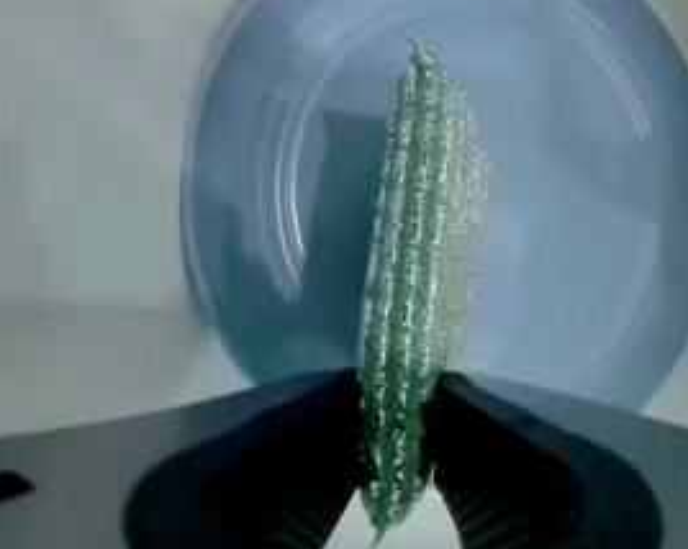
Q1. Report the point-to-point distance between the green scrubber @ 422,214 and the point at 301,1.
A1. approx. 11.2 cm

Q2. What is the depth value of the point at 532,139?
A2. approx. 17.2 cm

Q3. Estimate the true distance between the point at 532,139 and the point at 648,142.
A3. approx. 7.0 cm

